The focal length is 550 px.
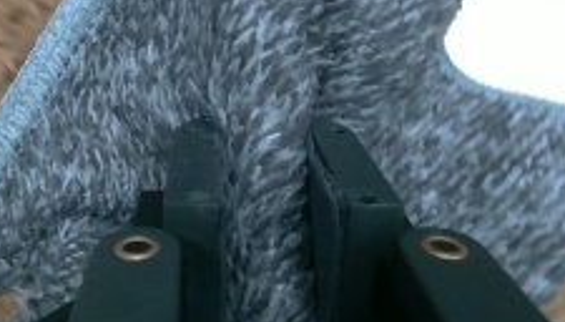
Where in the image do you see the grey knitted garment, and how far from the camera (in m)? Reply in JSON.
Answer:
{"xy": [310, 13], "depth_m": 0.105}

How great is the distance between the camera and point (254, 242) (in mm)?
92

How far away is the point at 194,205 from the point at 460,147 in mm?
80

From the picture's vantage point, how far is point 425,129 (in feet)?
0.43

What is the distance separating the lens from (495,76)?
10.40 inches

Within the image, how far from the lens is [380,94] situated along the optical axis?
12.3 cm

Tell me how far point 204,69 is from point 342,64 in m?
0.03

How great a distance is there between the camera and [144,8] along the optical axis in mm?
104

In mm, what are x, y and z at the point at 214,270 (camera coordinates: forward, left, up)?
(79, 10, -16)

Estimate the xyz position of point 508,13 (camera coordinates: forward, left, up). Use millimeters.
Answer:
(275, -108, 71)

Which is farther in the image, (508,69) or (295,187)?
(508,69)

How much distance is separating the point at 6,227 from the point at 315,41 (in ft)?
0.22

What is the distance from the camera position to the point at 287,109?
0.316 ft

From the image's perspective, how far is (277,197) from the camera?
0.308 ft

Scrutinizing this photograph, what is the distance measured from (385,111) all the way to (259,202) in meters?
0.05

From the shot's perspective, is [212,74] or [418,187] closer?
[212,74]

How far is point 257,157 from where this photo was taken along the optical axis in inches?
3.72

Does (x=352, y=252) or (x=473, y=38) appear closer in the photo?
(x=352, y=252)
